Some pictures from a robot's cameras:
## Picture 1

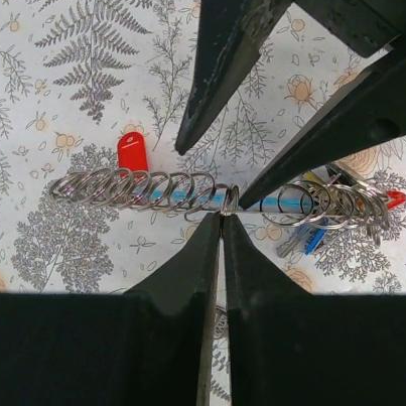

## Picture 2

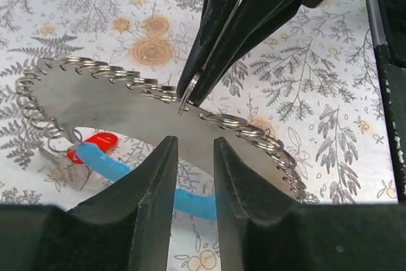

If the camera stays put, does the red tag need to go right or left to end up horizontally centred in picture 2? Right
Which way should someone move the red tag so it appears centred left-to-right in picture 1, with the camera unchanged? Right
